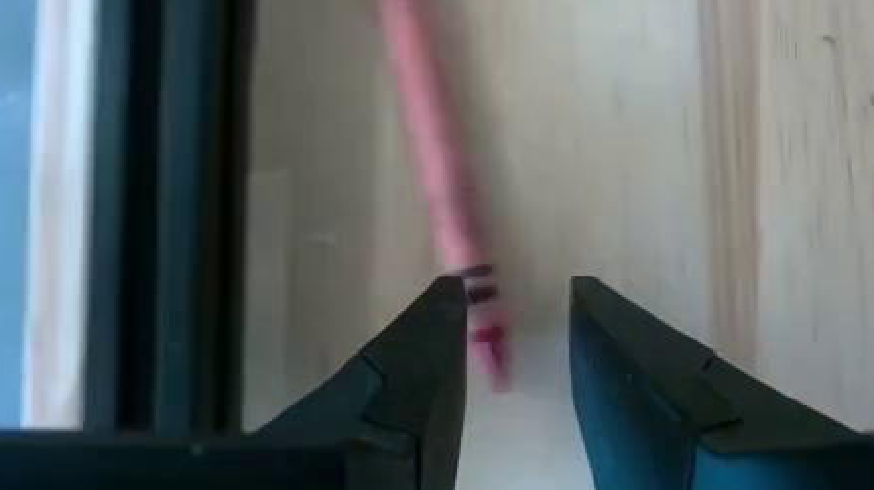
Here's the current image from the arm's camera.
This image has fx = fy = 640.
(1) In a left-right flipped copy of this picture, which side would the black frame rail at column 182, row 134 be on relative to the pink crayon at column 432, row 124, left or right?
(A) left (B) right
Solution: (B)
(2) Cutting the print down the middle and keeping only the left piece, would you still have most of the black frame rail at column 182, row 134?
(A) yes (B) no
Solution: (A)
